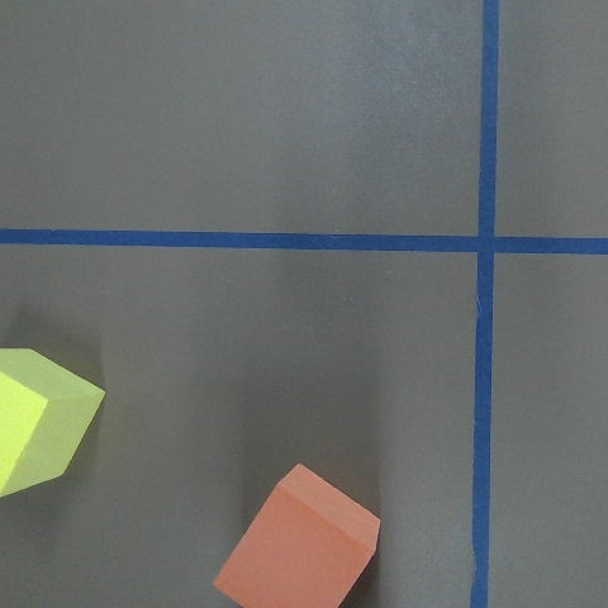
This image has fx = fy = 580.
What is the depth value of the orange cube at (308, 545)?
0.297 m
